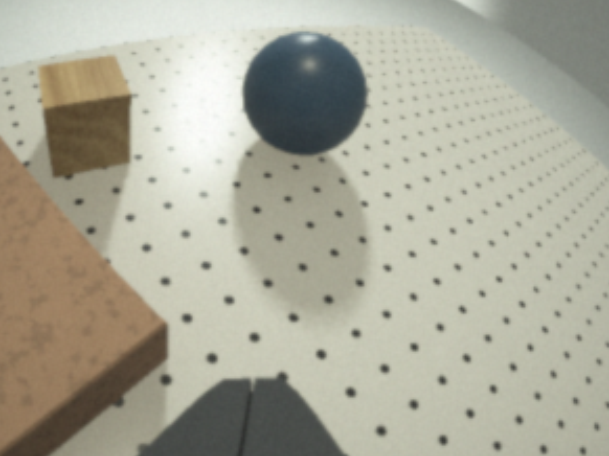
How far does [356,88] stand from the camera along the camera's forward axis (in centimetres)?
17.4

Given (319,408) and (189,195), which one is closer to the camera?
(319,408)

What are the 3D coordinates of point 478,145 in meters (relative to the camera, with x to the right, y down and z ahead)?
(0.112, -0.053, 0.266)

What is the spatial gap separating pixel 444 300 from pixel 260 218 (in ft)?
0.27

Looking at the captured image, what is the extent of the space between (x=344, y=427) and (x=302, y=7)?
114.82 inches

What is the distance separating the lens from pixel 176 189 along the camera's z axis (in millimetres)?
172

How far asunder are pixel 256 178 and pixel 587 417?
6.93 inches

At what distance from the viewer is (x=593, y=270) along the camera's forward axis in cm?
21.2

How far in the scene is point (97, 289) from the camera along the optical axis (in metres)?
0.11

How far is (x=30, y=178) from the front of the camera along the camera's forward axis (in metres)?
0.12

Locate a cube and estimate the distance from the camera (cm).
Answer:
(86,114), 14.6 cm

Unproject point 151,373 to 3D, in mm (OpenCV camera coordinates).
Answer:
(-45, 43, 120)

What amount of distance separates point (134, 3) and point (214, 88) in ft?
7.93

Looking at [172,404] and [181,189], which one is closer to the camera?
[172,404]

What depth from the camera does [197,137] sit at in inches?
7.79

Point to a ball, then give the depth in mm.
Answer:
(304,93), 165 mm

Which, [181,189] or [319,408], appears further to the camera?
[181,189]

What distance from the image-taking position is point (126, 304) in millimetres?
108

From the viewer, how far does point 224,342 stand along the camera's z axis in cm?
13.4
